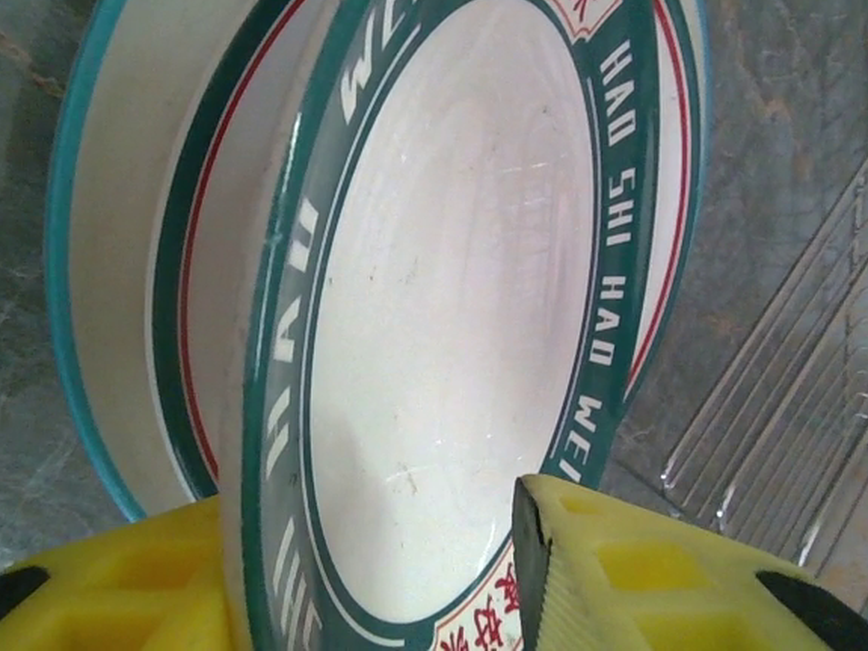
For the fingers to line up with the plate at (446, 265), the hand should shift 10 mm to the right.
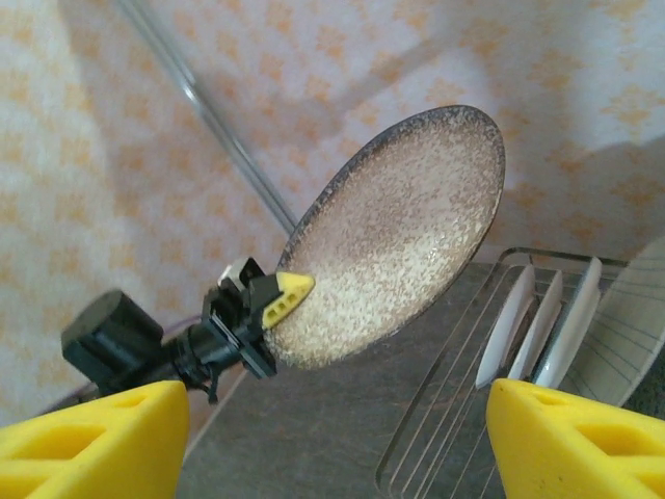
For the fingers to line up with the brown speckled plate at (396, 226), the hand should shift 51 mm to the right.
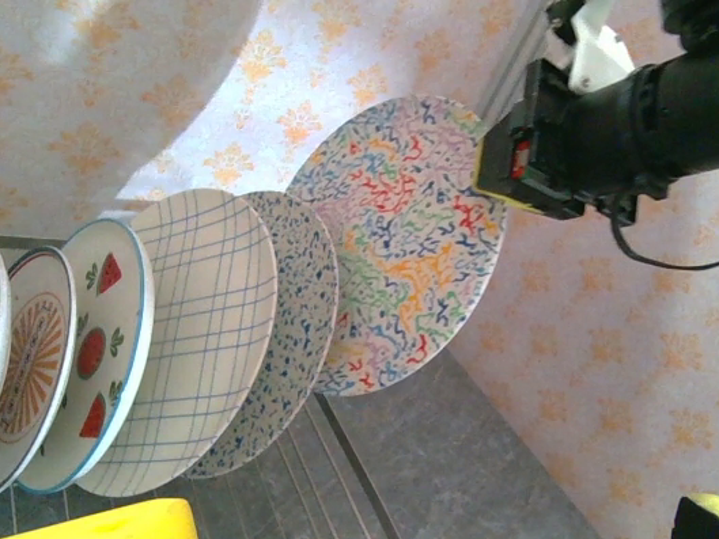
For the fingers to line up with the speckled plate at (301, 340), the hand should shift 101 mm to the left.
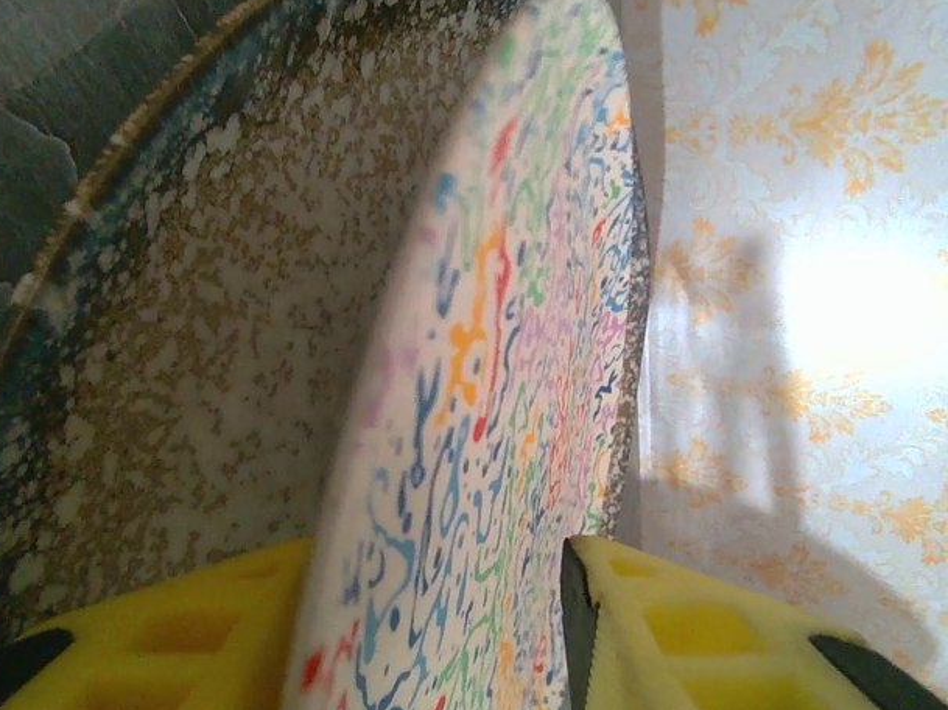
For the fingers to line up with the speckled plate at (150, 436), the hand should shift 46 mm to the left.
